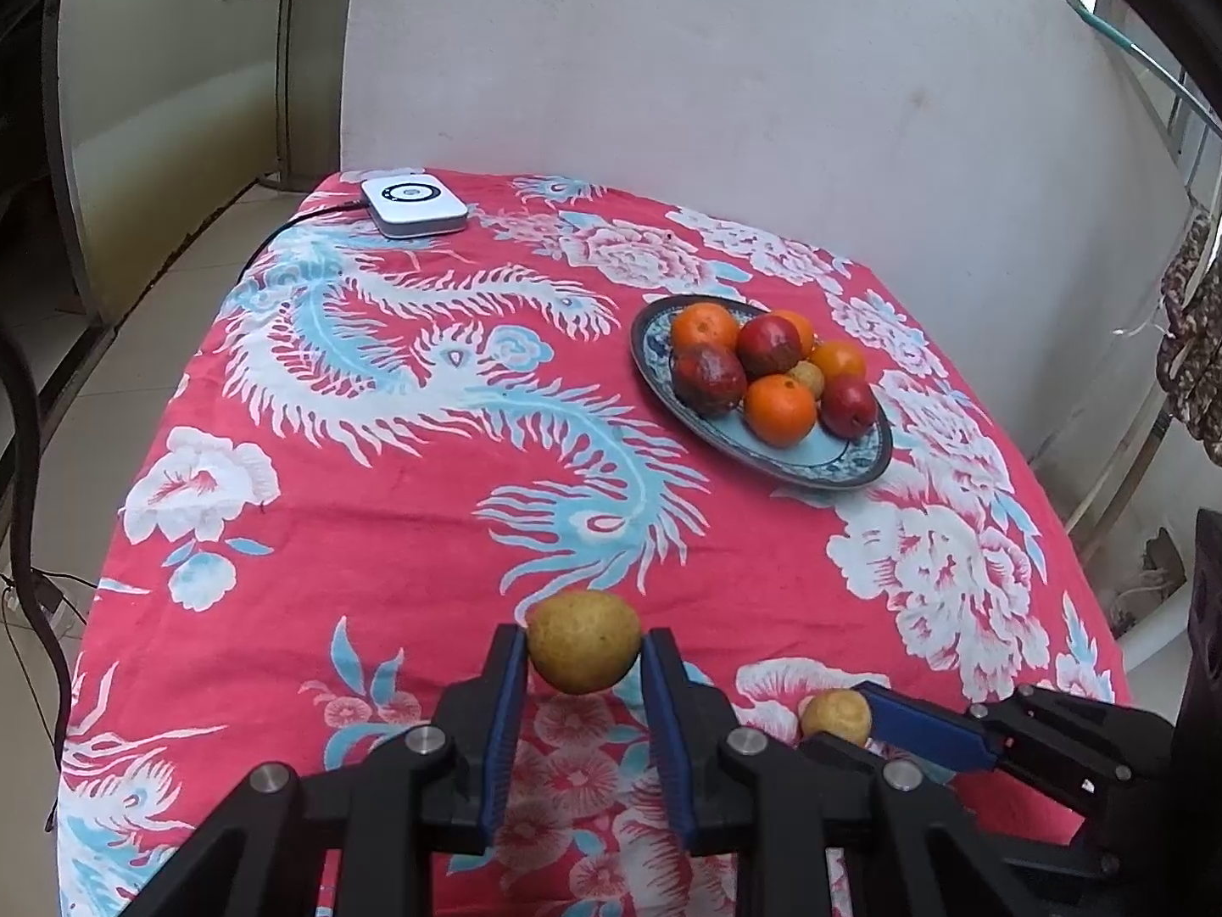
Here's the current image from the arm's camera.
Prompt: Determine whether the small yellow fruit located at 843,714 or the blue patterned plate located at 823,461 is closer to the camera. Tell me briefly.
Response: The small yellow fruit sits closer.

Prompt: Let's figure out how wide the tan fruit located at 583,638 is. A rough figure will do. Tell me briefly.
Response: It measures about 1 inch.

